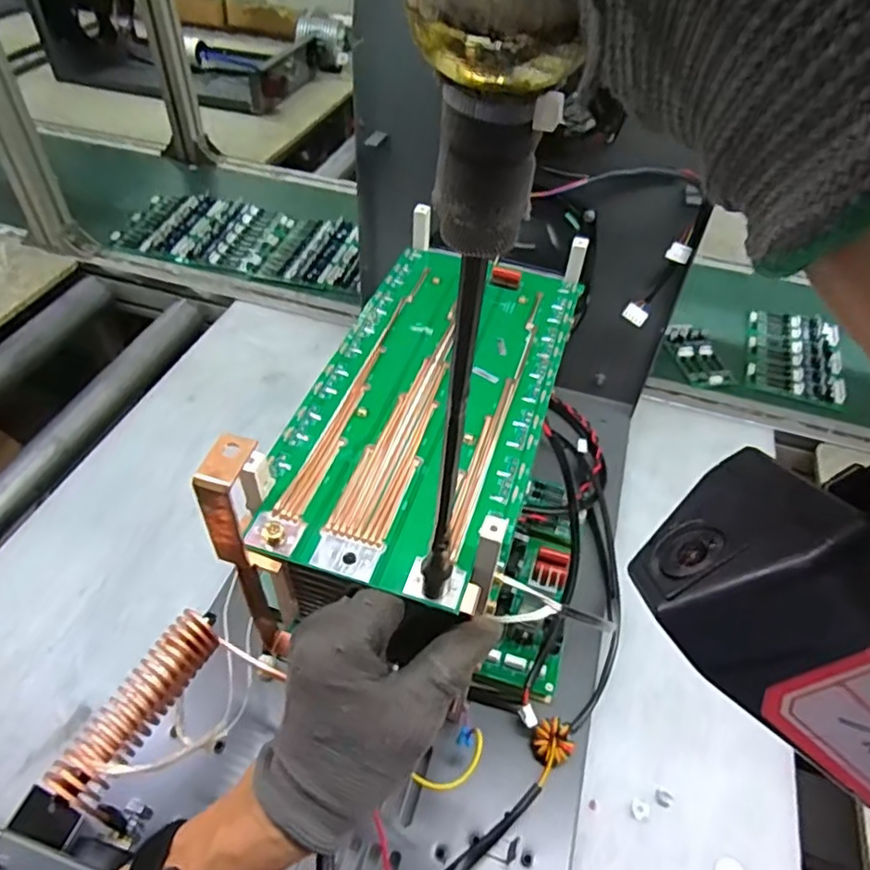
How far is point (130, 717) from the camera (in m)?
0.360
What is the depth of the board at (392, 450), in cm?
39.2
